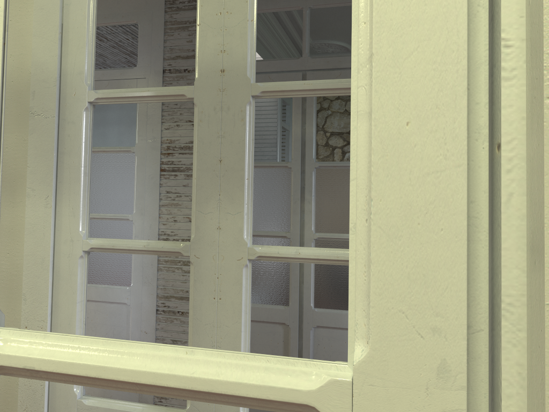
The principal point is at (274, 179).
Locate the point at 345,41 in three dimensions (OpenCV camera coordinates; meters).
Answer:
(0.41, -0.80, 2.76)

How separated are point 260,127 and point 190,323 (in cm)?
172

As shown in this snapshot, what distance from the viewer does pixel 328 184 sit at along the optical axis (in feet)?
8.99

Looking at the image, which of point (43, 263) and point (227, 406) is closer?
point (227, 406)

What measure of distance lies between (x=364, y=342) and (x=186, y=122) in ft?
9.02

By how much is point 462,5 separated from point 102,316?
3.18 metres

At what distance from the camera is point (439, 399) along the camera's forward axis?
1.07 ft

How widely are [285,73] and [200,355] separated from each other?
256 cm

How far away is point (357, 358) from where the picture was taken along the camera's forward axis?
34 cm

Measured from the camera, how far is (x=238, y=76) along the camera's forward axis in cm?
128

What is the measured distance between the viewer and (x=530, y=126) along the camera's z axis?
310 millimetres

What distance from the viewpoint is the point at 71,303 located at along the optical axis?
4.54 feet

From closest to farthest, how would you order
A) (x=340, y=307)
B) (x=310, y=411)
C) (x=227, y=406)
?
(x=310, y=411), (x=227, y=406), (x=340, y=307)

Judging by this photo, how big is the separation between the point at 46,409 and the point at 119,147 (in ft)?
6.40

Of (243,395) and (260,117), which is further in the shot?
(260,117)

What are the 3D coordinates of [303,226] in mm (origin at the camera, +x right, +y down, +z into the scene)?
(171, 273, 2776)

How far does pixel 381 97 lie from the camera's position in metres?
0.34

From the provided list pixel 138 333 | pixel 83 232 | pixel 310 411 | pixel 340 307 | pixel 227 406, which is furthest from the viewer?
pixel 138 333

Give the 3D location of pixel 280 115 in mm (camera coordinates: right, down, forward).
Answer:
(37, -384, 2831)

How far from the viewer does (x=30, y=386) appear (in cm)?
139

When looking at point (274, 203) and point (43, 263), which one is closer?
point (43, 263)

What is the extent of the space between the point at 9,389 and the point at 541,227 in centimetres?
160

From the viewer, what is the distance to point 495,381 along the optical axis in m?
0.34
